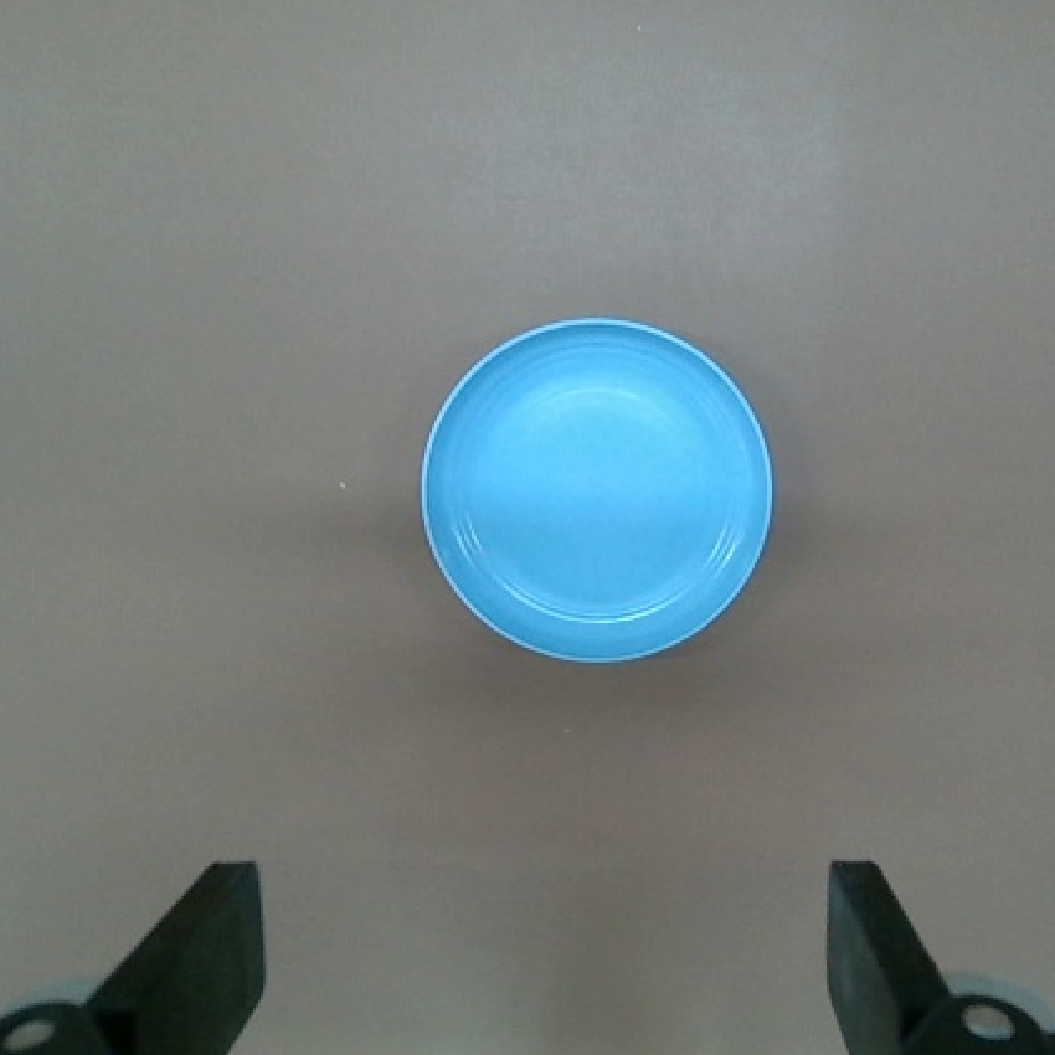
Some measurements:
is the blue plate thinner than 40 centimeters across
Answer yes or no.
Yes.
